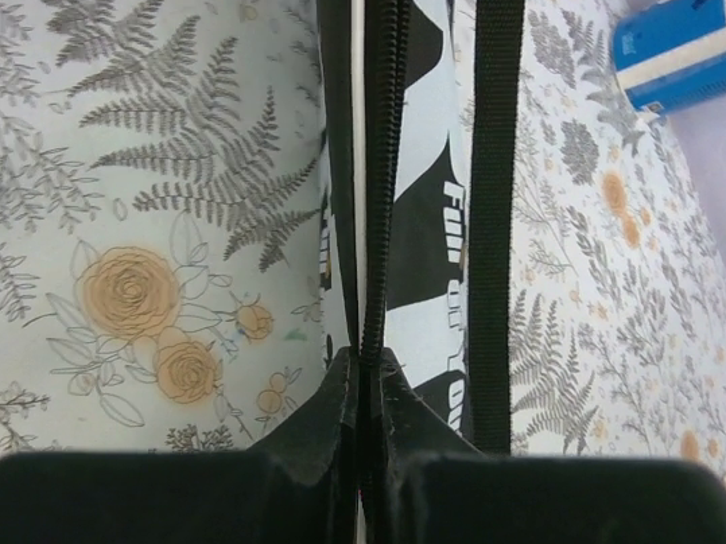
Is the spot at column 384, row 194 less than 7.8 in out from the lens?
yes
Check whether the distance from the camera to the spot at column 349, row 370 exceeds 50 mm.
yes
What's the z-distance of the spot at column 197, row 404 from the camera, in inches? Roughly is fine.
roughly 9 in
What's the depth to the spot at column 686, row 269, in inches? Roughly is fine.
roughly 22 in
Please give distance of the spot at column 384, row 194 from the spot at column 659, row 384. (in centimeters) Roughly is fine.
roughly 46 cm
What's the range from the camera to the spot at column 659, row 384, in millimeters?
roughly 481 mm
